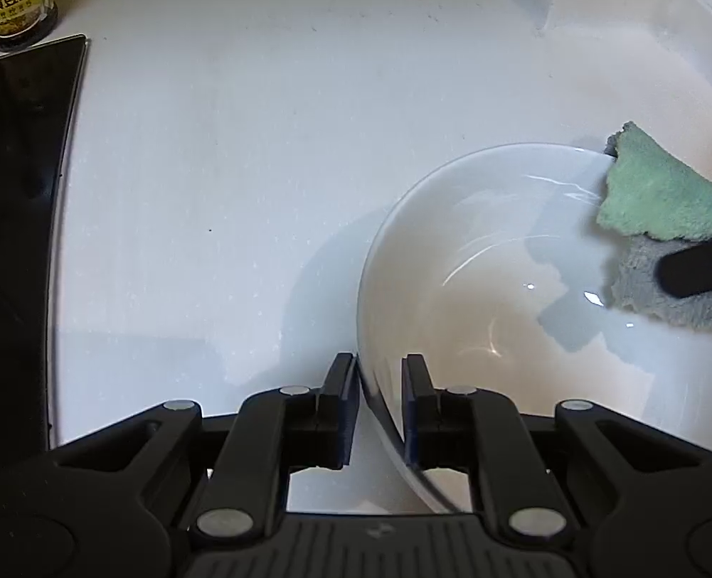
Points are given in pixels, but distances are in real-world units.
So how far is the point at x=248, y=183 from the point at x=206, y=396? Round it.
0.12 m

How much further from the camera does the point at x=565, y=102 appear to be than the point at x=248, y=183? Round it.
0.05 m

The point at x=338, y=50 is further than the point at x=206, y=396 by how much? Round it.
0.12 m

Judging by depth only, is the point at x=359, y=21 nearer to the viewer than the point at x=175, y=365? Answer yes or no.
No

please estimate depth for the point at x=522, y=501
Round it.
0.07 m

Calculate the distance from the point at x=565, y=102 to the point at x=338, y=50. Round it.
0.16 m

